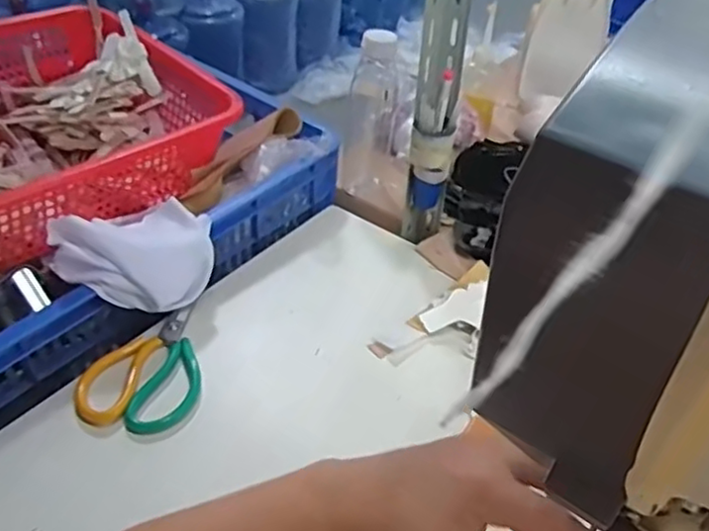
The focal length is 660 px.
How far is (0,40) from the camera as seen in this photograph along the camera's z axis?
816mm

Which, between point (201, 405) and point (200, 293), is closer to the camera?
point (201, 405)

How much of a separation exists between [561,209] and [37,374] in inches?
22.82

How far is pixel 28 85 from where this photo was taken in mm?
857

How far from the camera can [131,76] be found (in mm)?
828

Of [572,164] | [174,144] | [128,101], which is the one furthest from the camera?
[128,101]

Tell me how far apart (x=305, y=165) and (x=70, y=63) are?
354mm

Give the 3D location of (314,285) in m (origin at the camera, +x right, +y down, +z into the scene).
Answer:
(-0.043, 0.022, 0.711)

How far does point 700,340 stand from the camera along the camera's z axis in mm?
145

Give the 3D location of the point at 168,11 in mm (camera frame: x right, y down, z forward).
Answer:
(-561, -764, 2053)

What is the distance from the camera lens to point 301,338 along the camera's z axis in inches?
25.76

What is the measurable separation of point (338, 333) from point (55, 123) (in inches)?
17.06

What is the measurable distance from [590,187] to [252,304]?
1.831ft

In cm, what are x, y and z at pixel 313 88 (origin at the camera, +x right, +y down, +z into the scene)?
(-15.7, -66.9, 256.1)

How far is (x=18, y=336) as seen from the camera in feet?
1.853

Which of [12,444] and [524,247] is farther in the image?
[12,444]

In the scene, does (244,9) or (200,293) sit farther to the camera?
(244,9)

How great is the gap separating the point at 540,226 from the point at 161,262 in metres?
0.528

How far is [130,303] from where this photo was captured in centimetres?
63.2

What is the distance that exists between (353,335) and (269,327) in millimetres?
83

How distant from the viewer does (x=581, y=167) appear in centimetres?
15.2

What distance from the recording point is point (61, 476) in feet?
1.719

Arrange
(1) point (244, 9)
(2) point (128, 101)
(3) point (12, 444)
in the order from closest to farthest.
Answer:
(3) point (12, 444) < (2) point (128, 101) < (1) point (244, 9)
